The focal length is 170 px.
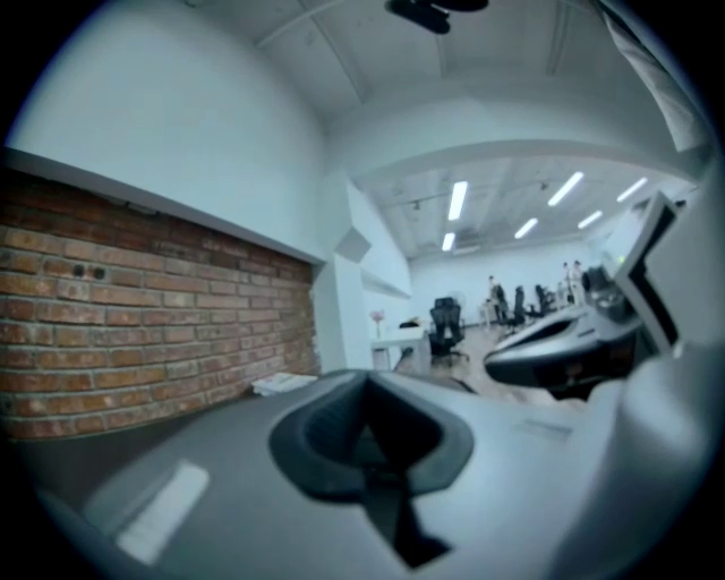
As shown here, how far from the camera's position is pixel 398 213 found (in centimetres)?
344.4

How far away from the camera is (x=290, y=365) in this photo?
0.829 metres

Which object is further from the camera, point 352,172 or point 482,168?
point 482,168

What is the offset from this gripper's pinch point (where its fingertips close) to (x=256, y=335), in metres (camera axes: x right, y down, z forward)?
(-0.495, 0.150, 0.571)

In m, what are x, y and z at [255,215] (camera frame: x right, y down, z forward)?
(-0.462, -0.318, 0.616)

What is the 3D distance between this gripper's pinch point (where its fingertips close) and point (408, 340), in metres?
1.535

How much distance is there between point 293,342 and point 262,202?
2.408 ft

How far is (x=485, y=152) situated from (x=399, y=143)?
0.689 metres

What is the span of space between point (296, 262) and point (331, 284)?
26.5 centimetres

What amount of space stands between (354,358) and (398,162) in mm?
1472

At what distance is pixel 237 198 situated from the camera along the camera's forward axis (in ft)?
1.748

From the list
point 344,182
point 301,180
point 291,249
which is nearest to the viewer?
point 291,249

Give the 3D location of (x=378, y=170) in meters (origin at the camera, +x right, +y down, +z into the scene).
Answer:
(0.112, -0.952, 1.181)

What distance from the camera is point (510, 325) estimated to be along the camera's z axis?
121.13 inches

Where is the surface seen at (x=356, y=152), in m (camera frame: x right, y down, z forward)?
(-0.073, -1.192, 1.228)

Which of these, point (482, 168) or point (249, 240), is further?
point (482, 168)

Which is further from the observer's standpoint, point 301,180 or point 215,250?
point 301,180

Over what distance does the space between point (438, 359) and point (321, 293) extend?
276.5cm

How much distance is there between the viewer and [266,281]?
789 millimetres

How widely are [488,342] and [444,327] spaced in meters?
1.555

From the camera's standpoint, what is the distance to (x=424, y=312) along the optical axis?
16.862 ft

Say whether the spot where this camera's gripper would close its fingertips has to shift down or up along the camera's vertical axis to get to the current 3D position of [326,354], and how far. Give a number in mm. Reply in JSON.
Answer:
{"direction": "down", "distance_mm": 359}

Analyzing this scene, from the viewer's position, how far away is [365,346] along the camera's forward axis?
4.224 ft

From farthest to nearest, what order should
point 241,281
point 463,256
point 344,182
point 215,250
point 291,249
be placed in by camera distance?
1. point 463,256
2. point 344,182
3. point 291,249
4. point 241,281
5. point 215,250

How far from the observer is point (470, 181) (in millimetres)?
2573

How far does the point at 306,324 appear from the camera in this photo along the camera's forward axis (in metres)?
1.016

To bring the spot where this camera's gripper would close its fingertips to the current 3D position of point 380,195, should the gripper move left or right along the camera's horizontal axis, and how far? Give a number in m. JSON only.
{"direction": "right", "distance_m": 0.270}
